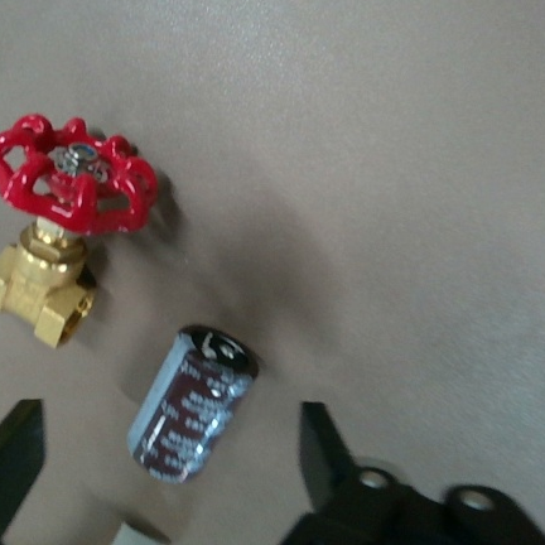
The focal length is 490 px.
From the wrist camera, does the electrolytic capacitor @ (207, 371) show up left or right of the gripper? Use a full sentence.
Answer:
In the photo, the electrolytic capacitor @ (207, 371) is found to the right of the gripper.
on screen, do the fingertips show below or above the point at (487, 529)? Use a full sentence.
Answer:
The fingertips appear above the point at (487, 529) in the photo.
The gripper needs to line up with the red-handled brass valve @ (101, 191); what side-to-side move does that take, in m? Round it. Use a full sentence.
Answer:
Compared with the fingertips, the red-handled brass valve @ (101, 191) sits off to the side by 0.02 meters left.
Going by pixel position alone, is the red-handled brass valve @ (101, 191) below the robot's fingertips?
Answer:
No.
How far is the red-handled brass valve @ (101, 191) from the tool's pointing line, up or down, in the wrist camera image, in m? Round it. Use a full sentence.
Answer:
From the hand camera's perspective, the red-handled brass valve @ (101, 191) is offset from the gripper centerline by 0.08 meters up.
